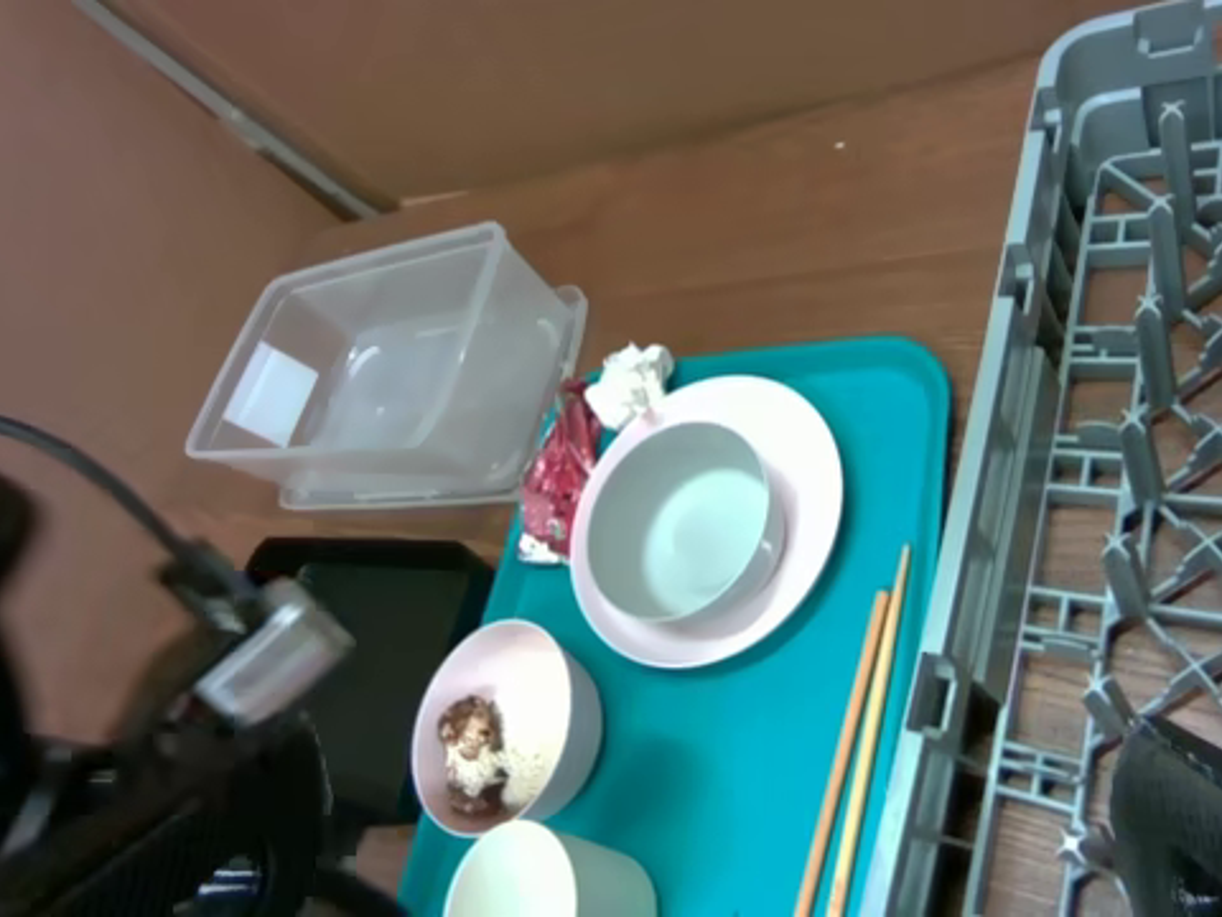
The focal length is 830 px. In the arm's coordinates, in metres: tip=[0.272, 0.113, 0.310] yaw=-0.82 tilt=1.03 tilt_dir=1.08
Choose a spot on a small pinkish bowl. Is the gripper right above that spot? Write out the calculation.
Small pinkish bowl: pixel (510, 666)
Where the gripper would land: (1079, 875)
Gap right in the image ≈ -0.304 m
Gap up in the image ≈ 0.120 m
Image right, in the arm's axes = (cos(yaw), sin(yaw)) = (cos(-0.82), sin(-0.82)) = (0.682, -0.731)
Image up, in the arm's axes = (-sin(yaw), cos(yaw)) = (0.731, 0.682)
Move = gap right · image right + gap up · image up = -0.304 · (0.682, -0.731) + 0.120 · (0.731, 0.682) = (-0.120, 0.304) m
Target = tip + move = (0.272, 0.113) + (-0.120, 0.304) = (0.152, 0.417) m
Distance to move = √((-0.120)² + 0.304²) = 0.327 m
Lined up (within 0.02 m)? 0.327 ≥ 0.02, so no
